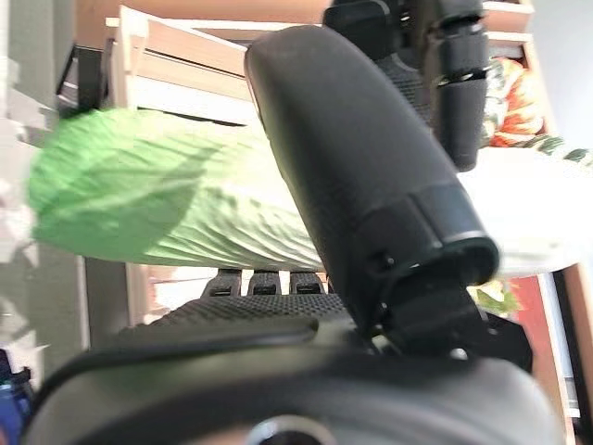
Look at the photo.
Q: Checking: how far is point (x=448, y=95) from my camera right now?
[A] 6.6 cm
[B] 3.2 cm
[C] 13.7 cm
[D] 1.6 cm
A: [C]
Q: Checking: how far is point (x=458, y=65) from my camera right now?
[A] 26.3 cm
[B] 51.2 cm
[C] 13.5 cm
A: [C]
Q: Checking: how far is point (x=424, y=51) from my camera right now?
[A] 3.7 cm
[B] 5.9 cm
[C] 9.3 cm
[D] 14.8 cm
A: [D]
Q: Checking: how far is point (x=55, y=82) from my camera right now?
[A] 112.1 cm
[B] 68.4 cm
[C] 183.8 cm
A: [B]
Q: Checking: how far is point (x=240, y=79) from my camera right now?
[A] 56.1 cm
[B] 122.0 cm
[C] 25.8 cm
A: [A]
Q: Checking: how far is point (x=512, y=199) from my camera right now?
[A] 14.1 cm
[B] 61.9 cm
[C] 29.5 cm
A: [A]
